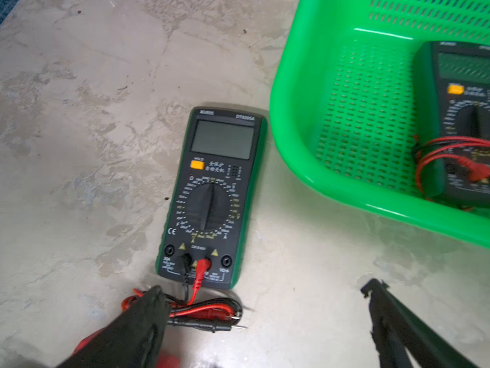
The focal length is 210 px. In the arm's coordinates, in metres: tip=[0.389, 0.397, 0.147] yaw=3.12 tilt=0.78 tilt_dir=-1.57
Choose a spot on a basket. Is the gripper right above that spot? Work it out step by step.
Basket: at (294, 146)
Spot straight below the gripper: (270, 273)
Offset right in the image ≈ 0.017 m
Offset up in the image ≈ 0.084 m
Image right, in the arm's axes = (cos(yaw), sin(yaw)) = (cos(3.12), sin(3.12)) = (-1.000, 0.022)
Image up, in the arm's axes = (-sin(yaw), cos(yaw)) = (-0.022, -1.000)
Move = offset right · image right + offset up · image up = 0.017 · (-1.000, 0.022) + 0.084 · (-0.022, -1.000) = (-0.019, -0.084) m
Goal = tip + move = (0.389, 0.397) + (-0.019, -0.084) = (0.370, 0.313) m
Distance to move = √((-0.019)² + (-0.084)²) = 0.086 m
Lined up (within 0.02 m)? 0.086 ≥ 0.02, so no
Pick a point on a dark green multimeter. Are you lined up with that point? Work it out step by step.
Dark green multimeter: at (210, 199)
Spot straight below the gripper: (270, 273)
Offset right in the image ≈ -0.059 m
Offset up in the image ≈ 0.067 m
Image right, in the arm's axes = (cos(yaw), sin(yaw)) = (cos(3.12), sin(3.12)) = (-1.000, 0.022)
Image up, in the arm's axes = (-sin(yaw), cos(yaw)) = (-0.022, -1.000)
Move = offset right · image right + offset up · image up = -0.059 · (-1.000, 0.022) + 0.067 · (-0.022, -1.000) = (0.058, -0.068) m
Goal = tip + move = (0.389, 0.397) + (0.058, -0.068) = (0.447, 0.329) m
Distance to move = √(0.058² + (-0.068)²) = 0.089 m
Lined up (within 0.02 m)? 0.089 ≥ 0.02, so no
